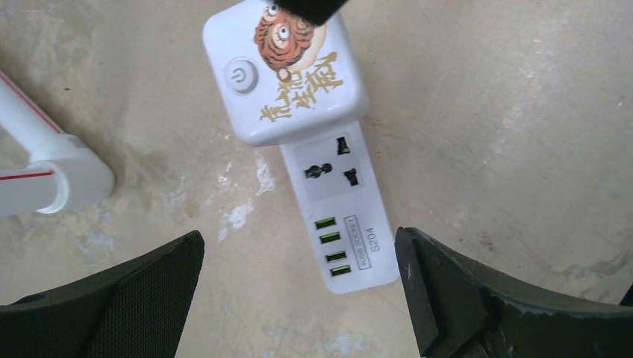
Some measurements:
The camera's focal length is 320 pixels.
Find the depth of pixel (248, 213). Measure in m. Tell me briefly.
Pixel (248, 213) is at a depth of 0.233 m.
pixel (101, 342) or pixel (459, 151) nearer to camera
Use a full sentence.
Comparing pixel (101, 342) and pixel (459, 151), the smaller distance from the camera belongs to pixel (101, 342).
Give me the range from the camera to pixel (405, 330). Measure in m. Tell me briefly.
In camera coordinates, pixel (405, 330) has a depth of 0.229 m.
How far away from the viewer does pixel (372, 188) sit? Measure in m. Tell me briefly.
Pixel (372, 188) appears at a camera distance of 0.188 m.
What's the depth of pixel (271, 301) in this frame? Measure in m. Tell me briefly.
The camera's distance to pixel (271, 301) comes out to 0.240 m.
